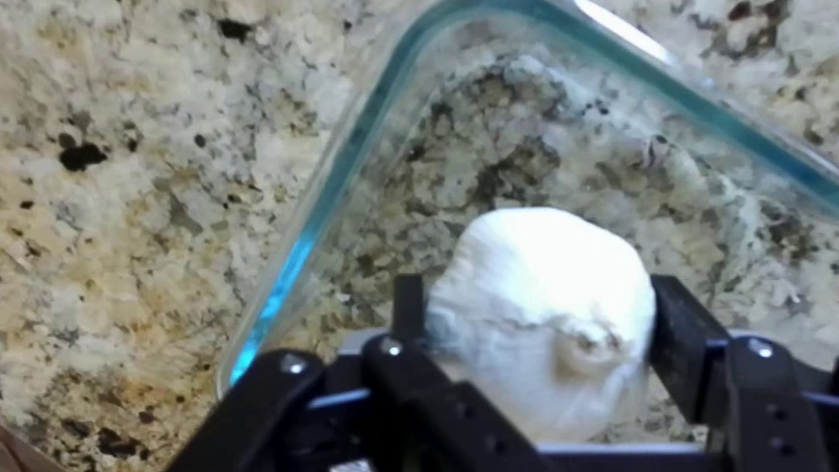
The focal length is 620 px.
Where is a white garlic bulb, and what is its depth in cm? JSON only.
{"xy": [547, 293], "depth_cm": 13.4}
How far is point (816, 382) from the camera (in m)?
0.12
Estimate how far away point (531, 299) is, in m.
0.13
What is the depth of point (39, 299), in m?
0.26
